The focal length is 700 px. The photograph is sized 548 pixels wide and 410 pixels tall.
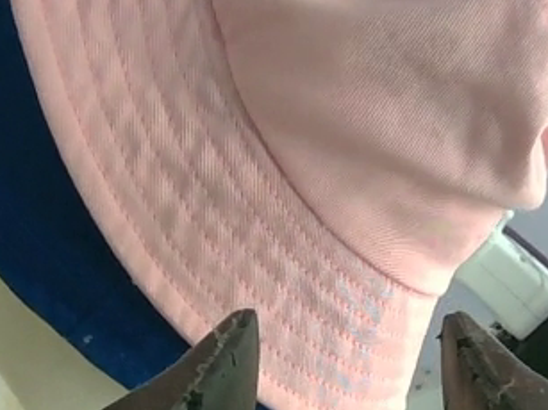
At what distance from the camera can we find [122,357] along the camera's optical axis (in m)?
0.200

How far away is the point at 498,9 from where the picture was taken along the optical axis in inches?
6.78

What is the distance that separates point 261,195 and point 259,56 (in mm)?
37

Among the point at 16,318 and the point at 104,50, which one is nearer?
the point at 104,50

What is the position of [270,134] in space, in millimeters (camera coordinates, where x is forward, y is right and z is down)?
(189, -1, -19)

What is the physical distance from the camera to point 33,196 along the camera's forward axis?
0.210 meters

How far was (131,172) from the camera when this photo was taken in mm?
183

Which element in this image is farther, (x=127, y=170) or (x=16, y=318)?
(x=16, y=318)

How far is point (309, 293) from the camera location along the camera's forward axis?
0.680 feet

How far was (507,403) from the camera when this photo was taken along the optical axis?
8.9 centimetres

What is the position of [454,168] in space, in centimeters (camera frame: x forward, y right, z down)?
(18.9, 5.0, -1.0)

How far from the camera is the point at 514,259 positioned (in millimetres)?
491

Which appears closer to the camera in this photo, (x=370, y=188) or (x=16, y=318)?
(x=370, y=188)

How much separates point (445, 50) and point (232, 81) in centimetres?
5.6

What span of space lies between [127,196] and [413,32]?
0.273 feet

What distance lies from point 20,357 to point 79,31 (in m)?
0.148

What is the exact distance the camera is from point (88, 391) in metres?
0.261

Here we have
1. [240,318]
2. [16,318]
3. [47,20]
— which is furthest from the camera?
[16,318]

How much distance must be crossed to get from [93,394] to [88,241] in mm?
81

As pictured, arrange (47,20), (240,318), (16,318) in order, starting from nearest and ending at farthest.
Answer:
1. (240,318)
2. (47,20)
3. (16,318)

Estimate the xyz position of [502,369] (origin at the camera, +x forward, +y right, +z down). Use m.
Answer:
(0.103, 0.035, 0.025)

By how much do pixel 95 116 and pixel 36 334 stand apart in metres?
0.124

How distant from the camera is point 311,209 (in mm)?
200
